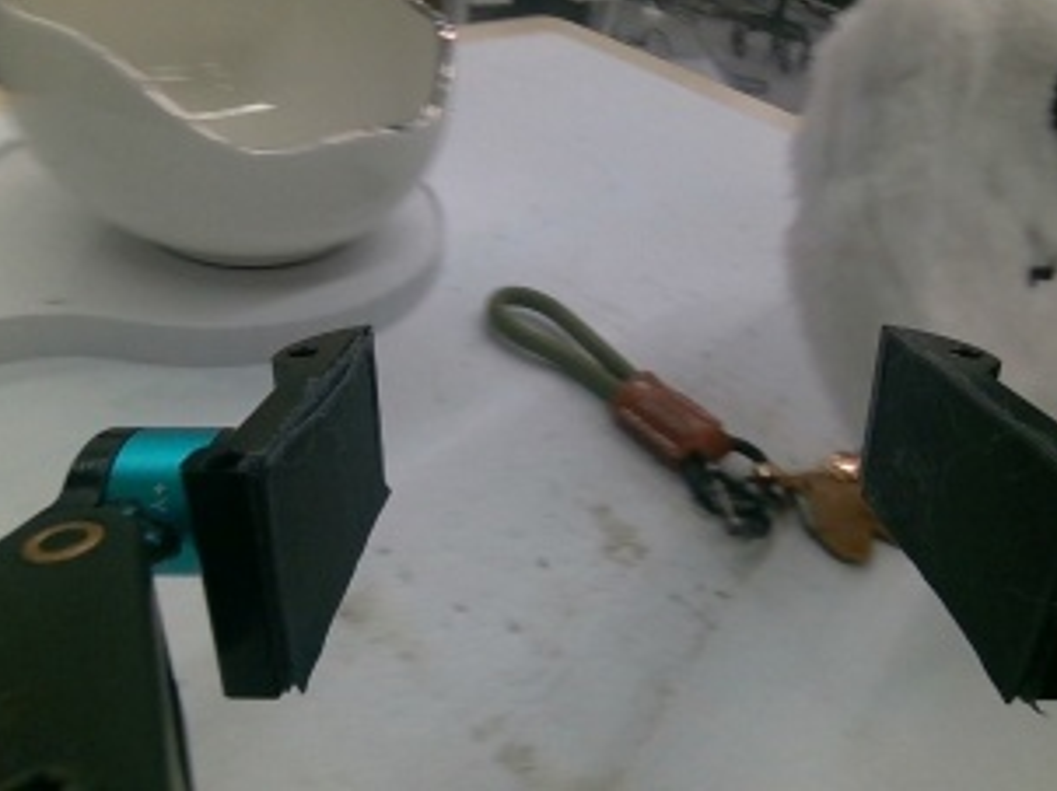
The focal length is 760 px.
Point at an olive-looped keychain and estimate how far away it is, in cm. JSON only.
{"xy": [656, 414], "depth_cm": 24.7}
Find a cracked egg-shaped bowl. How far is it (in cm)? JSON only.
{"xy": [225, 82], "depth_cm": 28.9}
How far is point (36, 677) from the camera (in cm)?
5.0
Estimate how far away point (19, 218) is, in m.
0.25
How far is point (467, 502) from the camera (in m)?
0.22
